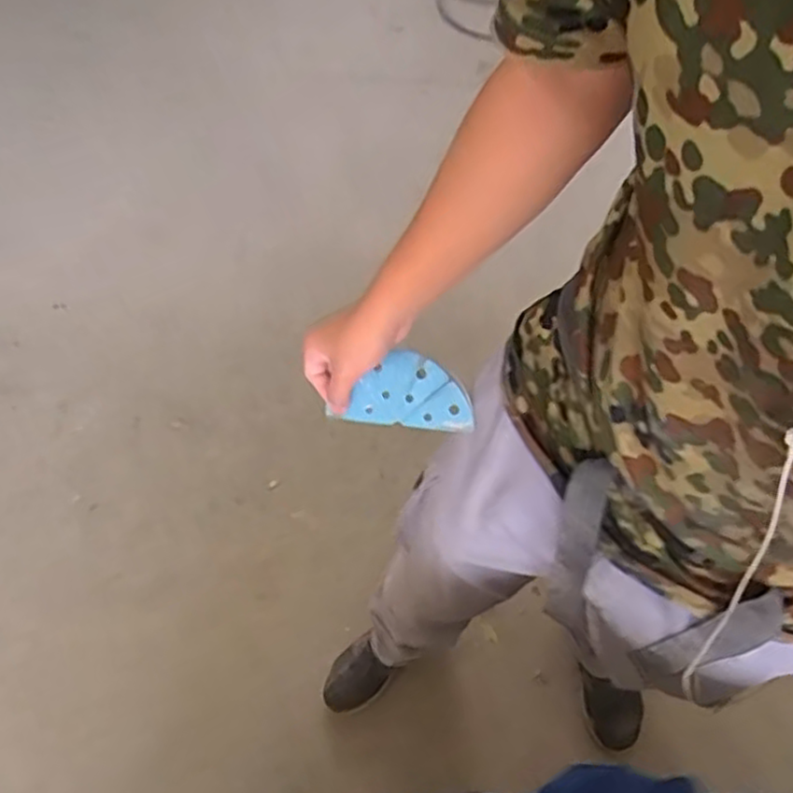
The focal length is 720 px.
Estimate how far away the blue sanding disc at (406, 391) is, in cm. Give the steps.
Endpoints: (351, 391), (472, 404)
Actual size ≈ 11.3 cm
Size in the image = √((472 - 351)² + (404 - 391)²) = 122 px
Distance from the camera = focal length · actual size / size in the image = 720 · 11.3 / 122 = 66.7 cm
